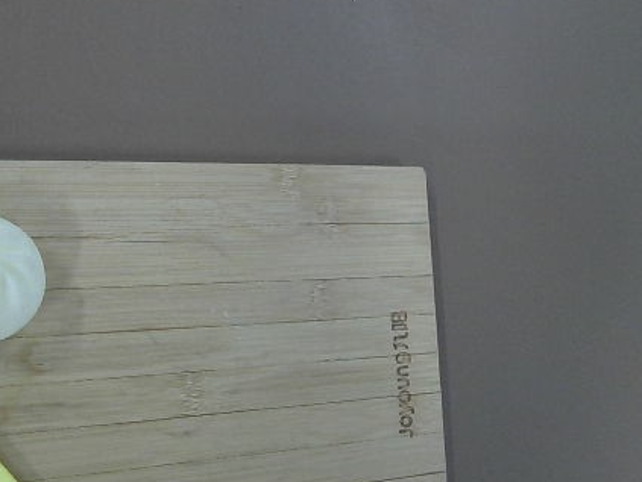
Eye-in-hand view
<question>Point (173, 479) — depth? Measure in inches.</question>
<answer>13.7 in.</answer>
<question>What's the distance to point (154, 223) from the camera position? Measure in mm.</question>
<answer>360 mm.</answer>
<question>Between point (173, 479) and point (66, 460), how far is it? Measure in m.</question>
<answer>0.053 m.</answer>
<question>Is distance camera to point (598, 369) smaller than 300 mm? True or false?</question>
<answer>False.</answer>
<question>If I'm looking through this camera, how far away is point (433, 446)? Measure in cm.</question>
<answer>39.7 cm.</answer>
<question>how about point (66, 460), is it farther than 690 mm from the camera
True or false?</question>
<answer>False.</answer>
